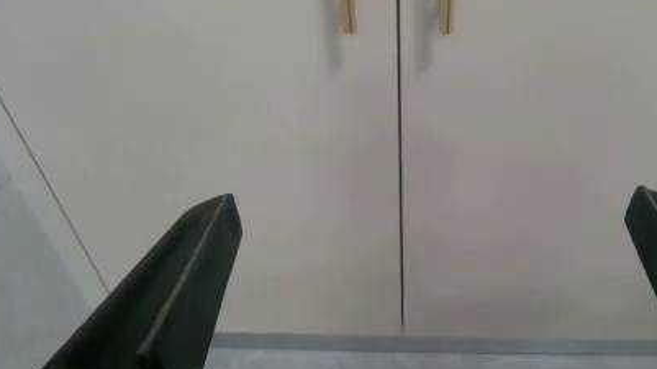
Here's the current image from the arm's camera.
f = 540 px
the double cupboard doors at (398, 128)/the spot at (67, 294) farther from lens	the spot at (67, 294)
straight-line distance the spot at (456, 63) to the double cupboard doors at (398, 128)	87 mm
the spot at (379, 363) observed depth	812 mm
the spot at (602, 164) to the spot at (639, 58) straight line	117 mm
distance from camera to the spot at (456, 63)	485 mm
depth to the spot at (81, 274)	704 mm
nearer to lens (the spot at (602, 164) / the spot at (639, 58))	the spot at (639, 58)
the spot at (59, 153) depth	593 mm
